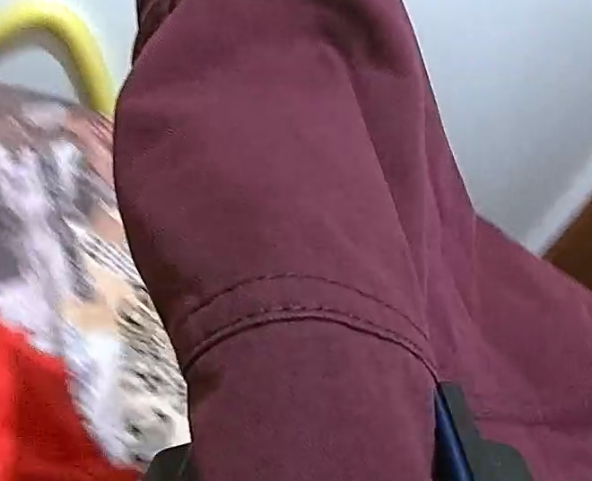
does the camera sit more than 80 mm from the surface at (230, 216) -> yes
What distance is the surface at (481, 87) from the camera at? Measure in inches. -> Looks like 67.8 in.
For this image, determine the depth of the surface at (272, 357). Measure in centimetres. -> It's about 9.3 cm away.
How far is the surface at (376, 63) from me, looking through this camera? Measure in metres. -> That's 0.160 m.
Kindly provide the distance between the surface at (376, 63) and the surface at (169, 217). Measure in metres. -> Just about 0.084 m.
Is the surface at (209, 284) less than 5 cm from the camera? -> no
